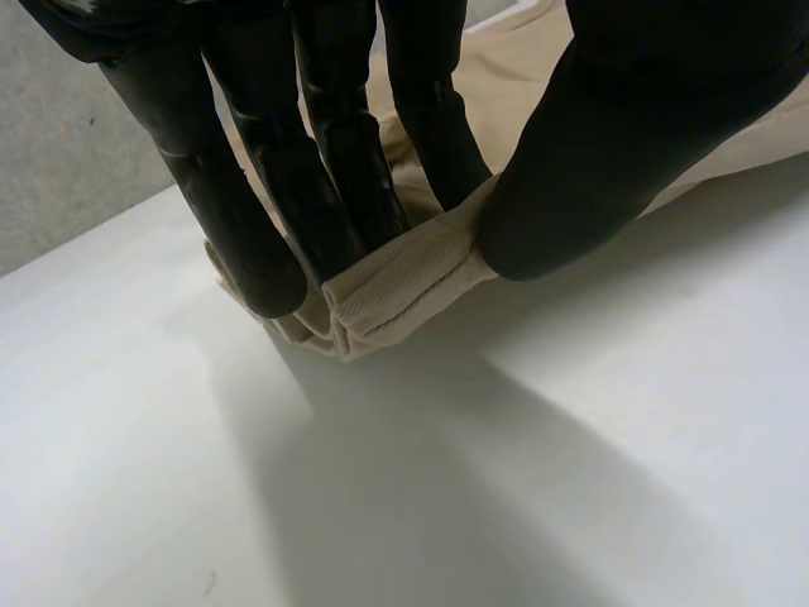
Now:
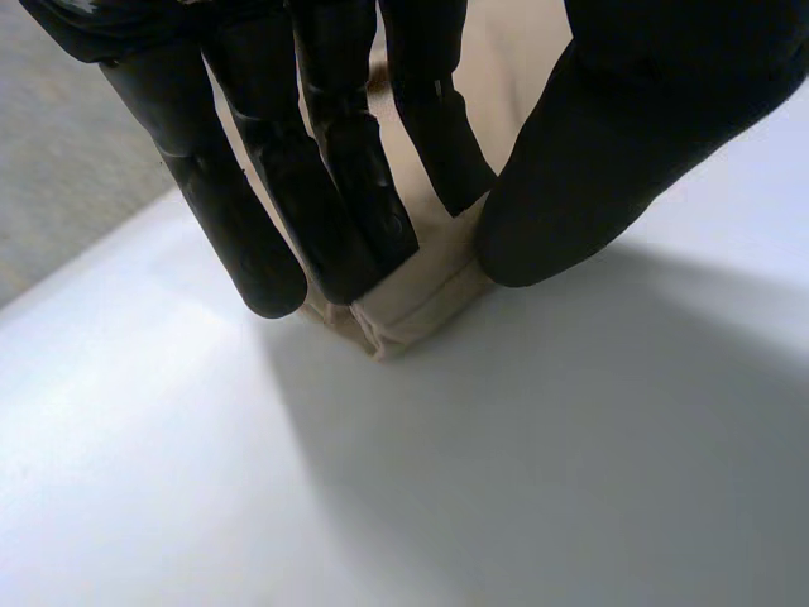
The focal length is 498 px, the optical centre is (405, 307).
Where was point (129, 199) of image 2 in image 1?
[44, 236]
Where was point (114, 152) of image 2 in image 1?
[32, 190]
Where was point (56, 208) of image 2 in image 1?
out of view
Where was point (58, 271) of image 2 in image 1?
out of view
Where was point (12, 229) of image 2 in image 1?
out of view
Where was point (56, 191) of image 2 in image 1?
out of view
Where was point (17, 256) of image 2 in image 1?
out of view
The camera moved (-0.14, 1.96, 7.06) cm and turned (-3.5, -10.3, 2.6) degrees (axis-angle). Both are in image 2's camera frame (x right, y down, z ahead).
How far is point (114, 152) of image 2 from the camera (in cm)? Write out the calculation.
Same point in image 1: (32, 190)
Lens distortion: small
With the camera's turn undone = (32, 190) rotated by (3.5, 10.3, -2.6) degrees = (147, 185)
Parallax in x = 147 - 114 = 33 px
Pixels from centre = 147 - 405 = -258 px
Depth = (focal length * move right - pixels from centre * move ahead) / parallax = (498 * (-0.14) - (-258) * 7.06) / 33 = (-69.72 - (-1821.48)) / 33 = 1751.76 / 33 = 53.1 cm
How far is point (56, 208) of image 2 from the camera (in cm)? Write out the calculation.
Same point in image 1: out of view, so can't triangulate
Depth by eye ≈ 53.5 cm
